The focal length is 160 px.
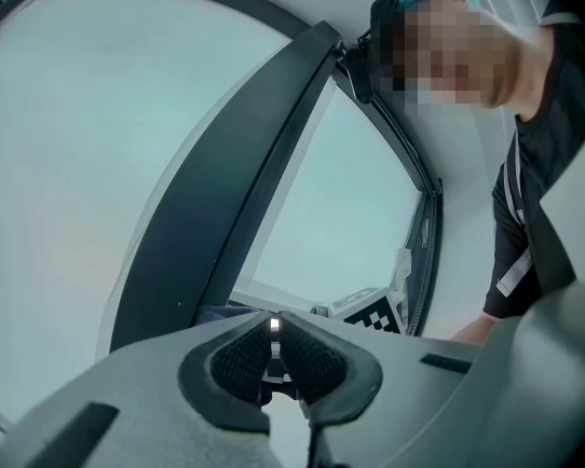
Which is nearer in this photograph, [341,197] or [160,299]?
[160,299]

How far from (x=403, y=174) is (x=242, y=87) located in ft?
2.596

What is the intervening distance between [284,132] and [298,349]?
0.877 ft

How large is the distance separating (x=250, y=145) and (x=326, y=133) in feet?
1.234

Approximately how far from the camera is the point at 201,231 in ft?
0.505

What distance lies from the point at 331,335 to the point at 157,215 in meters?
0.173

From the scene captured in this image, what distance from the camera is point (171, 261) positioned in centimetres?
13.5

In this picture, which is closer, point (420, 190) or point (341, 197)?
point (341, 197)

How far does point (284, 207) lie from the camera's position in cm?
42.4

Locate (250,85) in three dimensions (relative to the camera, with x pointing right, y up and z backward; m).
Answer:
(-0.054, 0.213, -0.179)

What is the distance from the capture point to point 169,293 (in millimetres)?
133

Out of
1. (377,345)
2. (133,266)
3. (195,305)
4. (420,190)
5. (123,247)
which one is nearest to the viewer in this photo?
(377,345)

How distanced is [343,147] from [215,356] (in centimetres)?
59.6

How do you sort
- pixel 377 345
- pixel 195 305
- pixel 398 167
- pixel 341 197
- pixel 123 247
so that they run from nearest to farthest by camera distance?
1. pixel 377 345
2. pixel 195 305
3. pixel 123 247
4. pixel 341 197
5. pixel 398 167

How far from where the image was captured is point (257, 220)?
0.212 m

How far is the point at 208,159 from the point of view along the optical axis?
15.5 centimetres

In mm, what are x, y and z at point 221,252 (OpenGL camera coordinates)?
(-82, -22, -176)

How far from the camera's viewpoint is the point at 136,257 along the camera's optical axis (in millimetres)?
113

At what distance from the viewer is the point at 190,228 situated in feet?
0.482

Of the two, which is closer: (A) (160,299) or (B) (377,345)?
(B) (377,345)

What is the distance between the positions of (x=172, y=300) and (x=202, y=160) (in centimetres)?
15.4

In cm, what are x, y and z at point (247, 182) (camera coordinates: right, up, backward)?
(-5.3, 6.2, -18.5)

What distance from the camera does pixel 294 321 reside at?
0.093 meters
